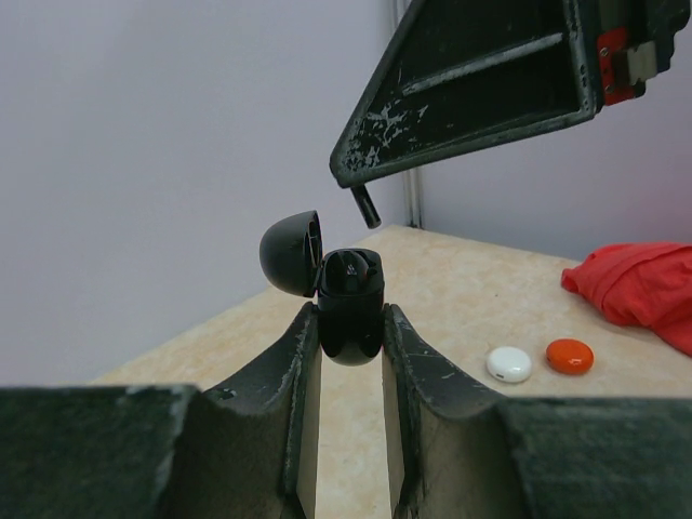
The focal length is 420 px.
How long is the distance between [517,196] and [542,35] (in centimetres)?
73.5

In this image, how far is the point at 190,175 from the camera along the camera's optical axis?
62.2 centimetres

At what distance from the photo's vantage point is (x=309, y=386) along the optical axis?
0.329 feet

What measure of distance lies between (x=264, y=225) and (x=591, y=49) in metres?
0.656

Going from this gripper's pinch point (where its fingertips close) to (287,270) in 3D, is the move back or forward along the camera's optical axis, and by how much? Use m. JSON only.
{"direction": "back", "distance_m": 0.028}

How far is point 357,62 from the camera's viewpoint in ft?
2.616

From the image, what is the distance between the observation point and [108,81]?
0.522 m

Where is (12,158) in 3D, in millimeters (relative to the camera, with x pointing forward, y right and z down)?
(473, -384, -115)

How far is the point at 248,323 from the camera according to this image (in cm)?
65.8

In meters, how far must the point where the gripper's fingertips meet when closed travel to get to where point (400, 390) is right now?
0.056

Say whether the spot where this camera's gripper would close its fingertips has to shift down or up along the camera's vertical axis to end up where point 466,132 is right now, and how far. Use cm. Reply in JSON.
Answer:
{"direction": "up", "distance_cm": 6.0}

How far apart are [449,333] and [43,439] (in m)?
0.566

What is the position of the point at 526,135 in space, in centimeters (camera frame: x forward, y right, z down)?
(12.5, 5.2, -3.7)

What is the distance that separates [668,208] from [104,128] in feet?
2.655

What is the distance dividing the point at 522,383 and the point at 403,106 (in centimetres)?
41.9

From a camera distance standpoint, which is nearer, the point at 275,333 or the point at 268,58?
the point at 275,333

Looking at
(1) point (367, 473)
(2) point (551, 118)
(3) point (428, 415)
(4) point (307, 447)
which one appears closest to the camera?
(3) point (428, 415)

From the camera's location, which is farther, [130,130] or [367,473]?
[130,130]

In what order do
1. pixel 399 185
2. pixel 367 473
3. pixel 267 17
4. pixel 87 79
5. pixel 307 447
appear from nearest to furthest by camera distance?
1. pixel 307 447
2. pixel 367 473
3. pixel 87 79
4. pixel 267 17
5. pixel 399 185

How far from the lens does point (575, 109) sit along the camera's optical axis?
11.7cm

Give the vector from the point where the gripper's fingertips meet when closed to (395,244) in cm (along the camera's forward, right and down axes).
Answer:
(71.1, 8.8, -5.0)

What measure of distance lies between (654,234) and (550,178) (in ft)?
0.605

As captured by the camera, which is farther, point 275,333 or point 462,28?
point 275,333

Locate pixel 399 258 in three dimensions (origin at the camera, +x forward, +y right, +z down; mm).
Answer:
(798, 90, -2)

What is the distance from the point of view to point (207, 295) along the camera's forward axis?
68.2cm

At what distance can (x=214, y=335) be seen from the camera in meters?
0.641

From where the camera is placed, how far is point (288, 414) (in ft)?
0.223
